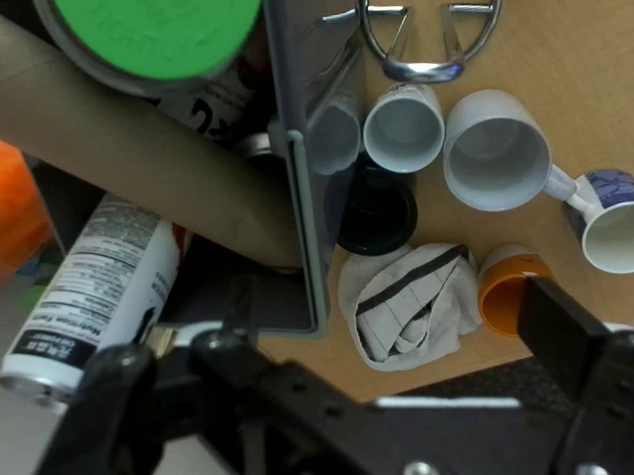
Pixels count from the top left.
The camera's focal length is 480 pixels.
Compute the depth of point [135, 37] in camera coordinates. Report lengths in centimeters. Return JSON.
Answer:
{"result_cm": 13.7}
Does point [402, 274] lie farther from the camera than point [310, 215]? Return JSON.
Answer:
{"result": true}
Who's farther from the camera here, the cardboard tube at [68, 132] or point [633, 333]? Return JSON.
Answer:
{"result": "cardboard tube at [68, 132]"}
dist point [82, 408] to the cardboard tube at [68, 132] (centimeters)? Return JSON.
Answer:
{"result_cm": 15.1}
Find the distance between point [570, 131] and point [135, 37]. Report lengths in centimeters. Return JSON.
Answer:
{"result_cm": 50.5}
